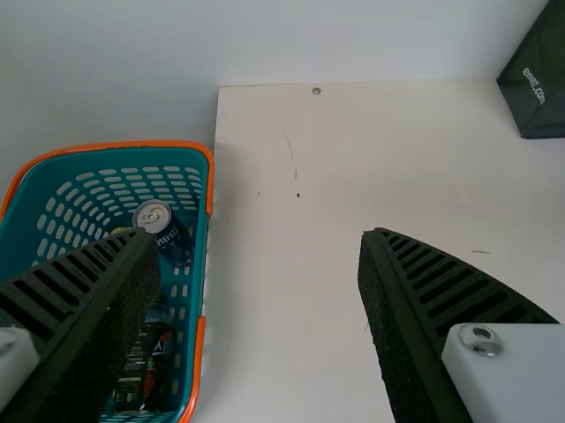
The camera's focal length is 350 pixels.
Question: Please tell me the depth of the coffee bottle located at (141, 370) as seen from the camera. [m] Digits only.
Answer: 0.463

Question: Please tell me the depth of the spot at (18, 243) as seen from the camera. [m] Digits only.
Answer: 0.435

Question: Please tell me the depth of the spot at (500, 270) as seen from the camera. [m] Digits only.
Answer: 0.442

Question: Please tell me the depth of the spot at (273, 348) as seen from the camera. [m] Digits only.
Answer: 0.408

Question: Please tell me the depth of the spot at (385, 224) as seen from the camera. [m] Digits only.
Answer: 0.476

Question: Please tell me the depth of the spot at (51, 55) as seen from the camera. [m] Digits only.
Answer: 0.532

